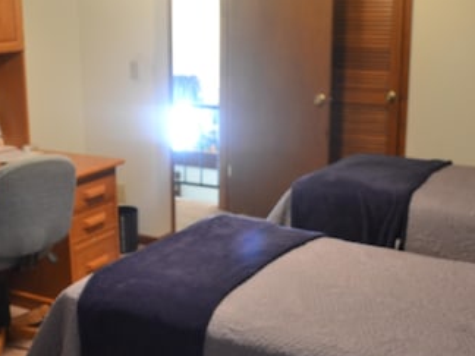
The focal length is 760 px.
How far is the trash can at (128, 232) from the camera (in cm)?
466.0
